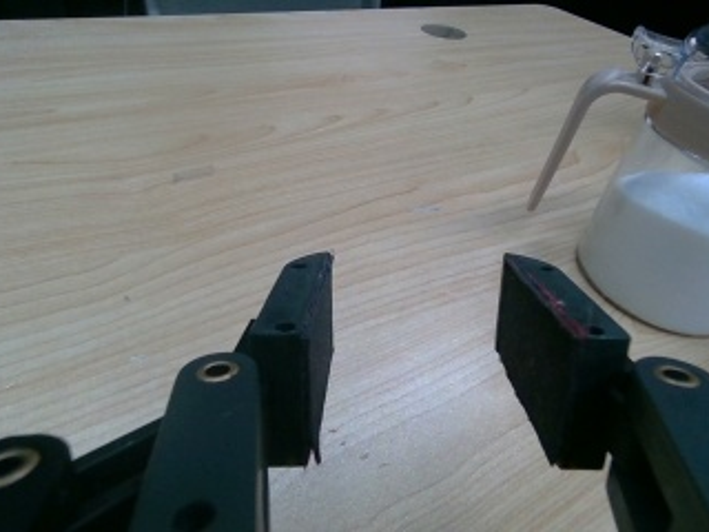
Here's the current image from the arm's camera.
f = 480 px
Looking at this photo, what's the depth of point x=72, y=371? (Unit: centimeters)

16.6 centimeters.

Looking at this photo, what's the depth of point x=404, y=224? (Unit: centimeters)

24.5 centimeters.

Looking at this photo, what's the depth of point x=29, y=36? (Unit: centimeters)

37.9 centimeters.

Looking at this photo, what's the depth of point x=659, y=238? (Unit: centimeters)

18.7 centimeters.

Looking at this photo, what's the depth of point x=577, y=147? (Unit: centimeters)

33.4 centimeters.

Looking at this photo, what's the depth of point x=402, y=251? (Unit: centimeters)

22.9 centimeters.

